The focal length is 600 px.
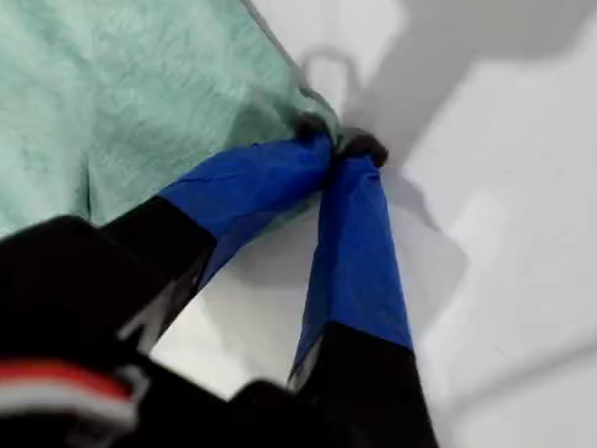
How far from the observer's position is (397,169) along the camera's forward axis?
177 millimetres

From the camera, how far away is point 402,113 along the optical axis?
0.556 feet

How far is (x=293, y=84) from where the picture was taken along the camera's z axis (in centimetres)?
17.2

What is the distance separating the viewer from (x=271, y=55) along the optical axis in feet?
0.562

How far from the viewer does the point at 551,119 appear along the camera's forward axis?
0.503 feet

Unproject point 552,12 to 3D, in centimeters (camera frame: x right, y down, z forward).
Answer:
(6.2, -5.1, 14.3)

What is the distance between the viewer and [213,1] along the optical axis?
6.73 inches

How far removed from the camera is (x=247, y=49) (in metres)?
0.173

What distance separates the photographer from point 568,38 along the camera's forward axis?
0.472 ft

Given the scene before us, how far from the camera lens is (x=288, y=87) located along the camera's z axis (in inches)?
6.78
